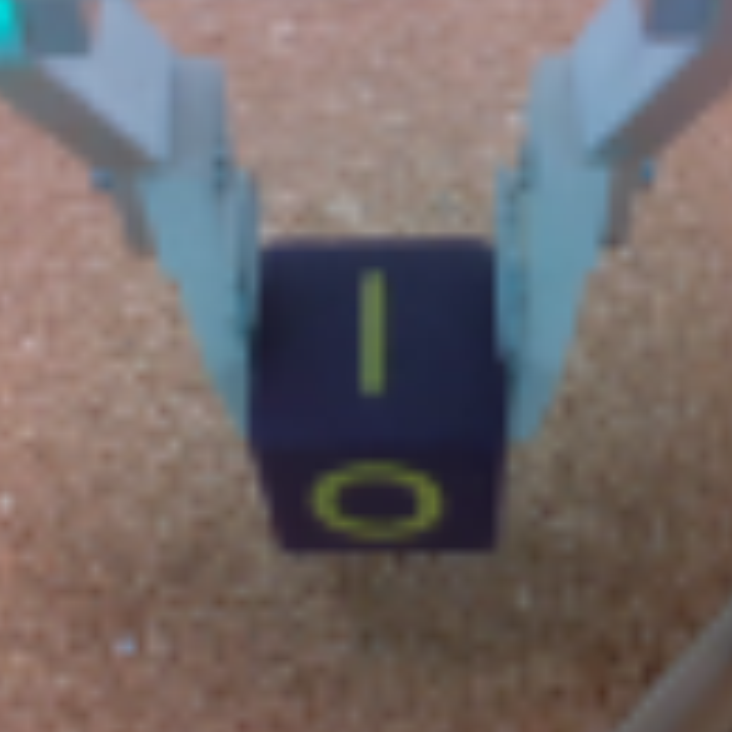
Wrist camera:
### Could you tell me how far apart point (208, 523) and point (703, 444) really are?
10.2 cm.

### distance camera point (602, 366)
25.1 cm.

### Where along the depth axis is point (50, 625), counting from the camera?
23.5 cm.

### Tell me the distance from the viewpoint to point (208, 523).
24.3 cm.

### Give the 3D distance separating point (287, 546) and point (84, 230).
10.9 cm.

### I wonder if point (84, 230) is further away from the camera than point (174, 501). Reply YES or NO.
YES.

### Report the point-to-point distance between point (50, 625) and point (174, 501).
3.3 cm.

